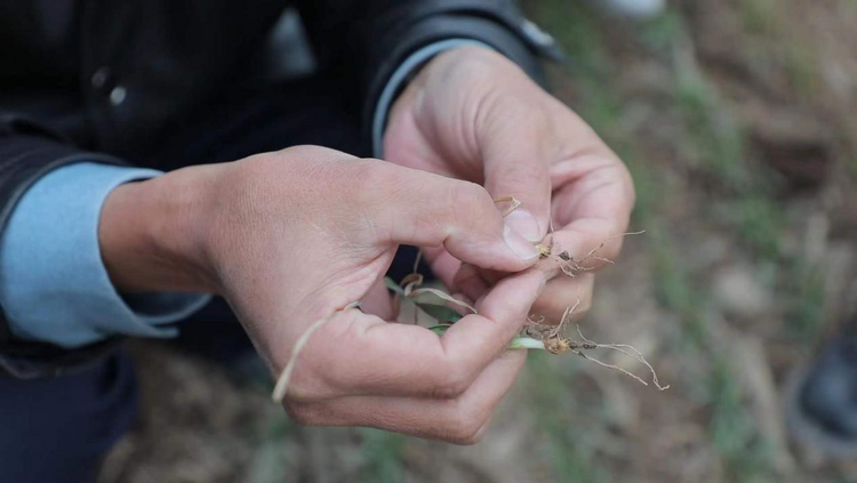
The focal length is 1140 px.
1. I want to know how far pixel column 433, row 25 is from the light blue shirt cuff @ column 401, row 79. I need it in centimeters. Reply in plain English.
~3.0 cm
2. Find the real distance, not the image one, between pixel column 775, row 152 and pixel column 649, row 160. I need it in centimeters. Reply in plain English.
Roughly 8.7 cm.
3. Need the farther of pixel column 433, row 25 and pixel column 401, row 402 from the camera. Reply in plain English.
I'd go with pixel column 433, row 25.
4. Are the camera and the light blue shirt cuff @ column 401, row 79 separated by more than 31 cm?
yes
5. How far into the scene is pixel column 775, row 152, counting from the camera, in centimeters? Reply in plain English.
Pixel column 775, row 152 sits about 79.4 cm away.
